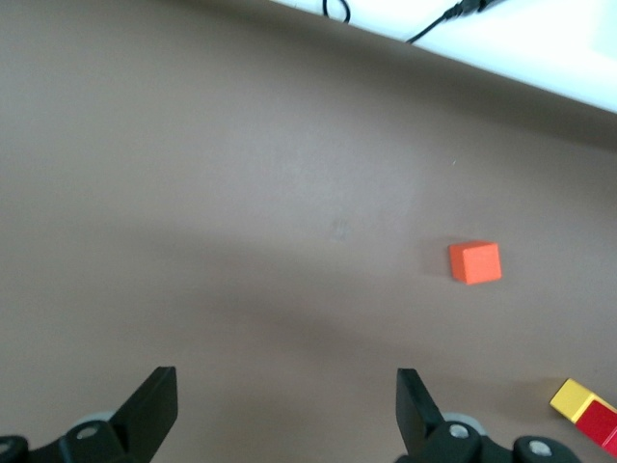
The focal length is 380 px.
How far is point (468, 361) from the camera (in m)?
0.56
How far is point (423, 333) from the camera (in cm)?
55.8
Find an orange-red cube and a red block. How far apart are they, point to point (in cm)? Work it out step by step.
Orange-red cube: at (474, 259), depth ≈ 50.2 cm
Red block: at (596, 423), depth ≈ 51.4 cm
Offset in the image plane ≈ 28.7 cm
Depth offset = 51.4 - 50.2 = 1.2 cm
Distance = sqrt(offset in the image plane^2 + depth offset^2) = sqrt(28.7^2 + 1.2^2) = 28.7 cm
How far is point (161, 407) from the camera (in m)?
0.14
